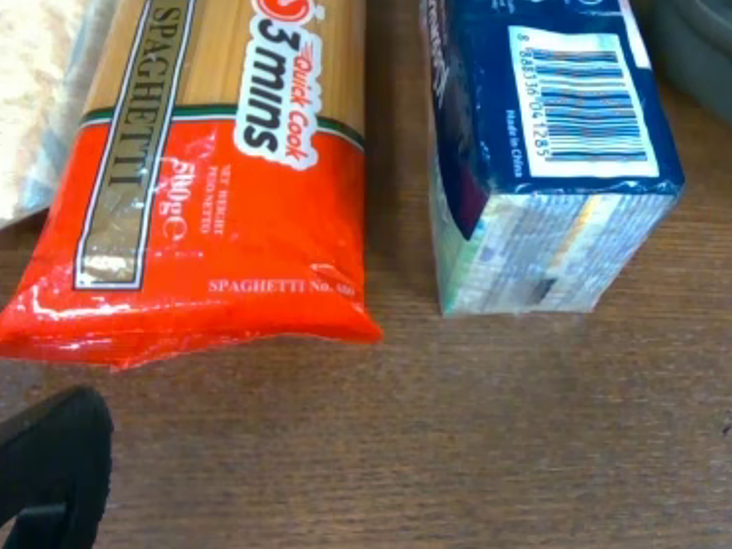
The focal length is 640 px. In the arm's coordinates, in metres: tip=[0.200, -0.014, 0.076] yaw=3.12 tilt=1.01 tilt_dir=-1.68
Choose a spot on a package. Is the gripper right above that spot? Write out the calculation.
Package: pixel (557, 168)
Spot straight below the gripper: (406, 494)
Gap right in the image ≈ 0.026 m
Gap up in the image ≈ 0.060 m
Image right, in the arm's axes = (cos(yaw), sin(yaw)) = (cos(3.12), sin(3.12)) = (-1.000, 0.022)
Image up, in the arm's axes = (-sin(yaw), cos(yaw)) = (-0.022, -1.000)
Move = gap right × image right + gap up × image up = 0.026 × (-1.000, 0.022) + 0.060 × (-0.022, -1.000) = (-0.027, -0.059) m
New position = tip + move = (0.200, -0.014) + (-0.027, -0.059) = (0.173, -0.073) m
Distance to move = √((-0.027)² + (-0.059)²) = 0.065 m
Lined up (within 0.02 m)? 0.065 ≥ 0.02, so no
